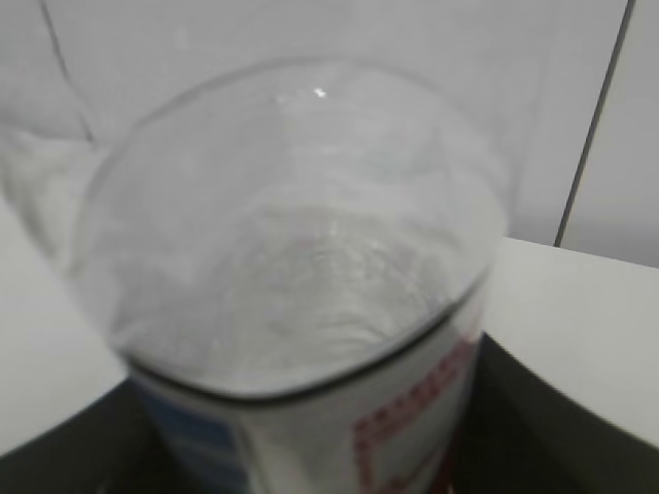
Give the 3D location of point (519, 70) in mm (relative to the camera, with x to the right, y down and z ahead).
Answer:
(109, -92, 295)

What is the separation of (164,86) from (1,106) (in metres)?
0.20

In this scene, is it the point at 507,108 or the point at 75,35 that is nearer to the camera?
the point at 507,108

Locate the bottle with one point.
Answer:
(298, 237)

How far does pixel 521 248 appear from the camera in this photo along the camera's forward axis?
33.2cm

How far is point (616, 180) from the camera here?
309mm

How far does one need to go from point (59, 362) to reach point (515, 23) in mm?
311

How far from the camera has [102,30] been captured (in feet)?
1.29

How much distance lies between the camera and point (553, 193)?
0.33 metres

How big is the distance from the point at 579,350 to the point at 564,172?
112 mm

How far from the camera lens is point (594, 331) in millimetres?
275

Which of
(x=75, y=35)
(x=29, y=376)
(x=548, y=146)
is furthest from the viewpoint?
(x=75, y=35)

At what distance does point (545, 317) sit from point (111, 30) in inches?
14.43

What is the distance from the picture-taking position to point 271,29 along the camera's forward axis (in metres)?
0.34

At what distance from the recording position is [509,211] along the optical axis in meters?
0.34

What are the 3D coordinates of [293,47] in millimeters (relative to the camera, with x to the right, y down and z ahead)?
(-26, -122, 343)

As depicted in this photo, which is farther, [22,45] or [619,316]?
[22,45]

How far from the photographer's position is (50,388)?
0.862 ft
